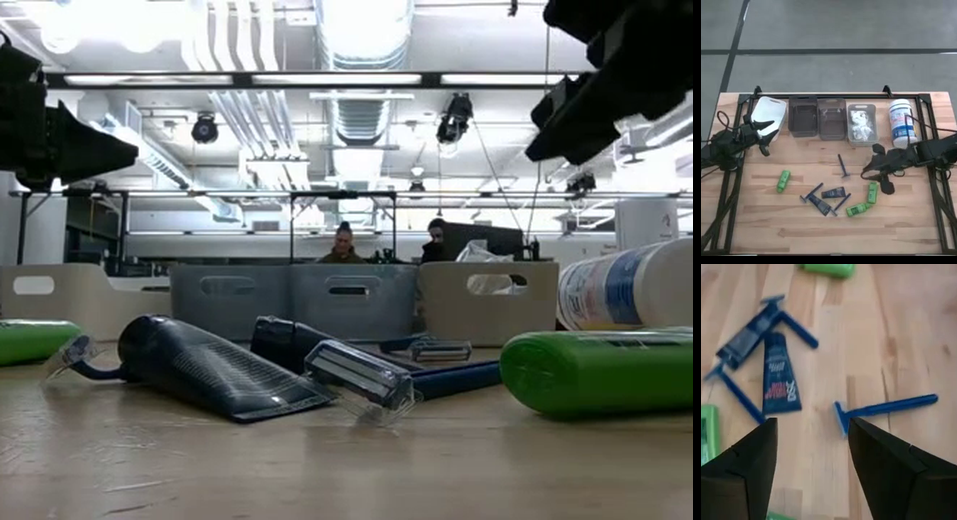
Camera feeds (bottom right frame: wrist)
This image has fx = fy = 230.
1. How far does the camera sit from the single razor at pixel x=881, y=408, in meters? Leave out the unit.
0.265
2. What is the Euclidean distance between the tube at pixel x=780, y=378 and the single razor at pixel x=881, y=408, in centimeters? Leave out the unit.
12.0
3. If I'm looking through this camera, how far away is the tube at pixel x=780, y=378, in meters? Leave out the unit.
0.270
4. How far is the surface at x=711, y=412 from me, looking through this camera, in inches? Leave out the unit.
9.1
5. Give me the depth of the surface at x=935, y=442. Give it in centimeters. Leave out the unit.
25.4
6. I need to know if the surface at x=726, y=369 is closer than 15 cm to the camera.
Nope.
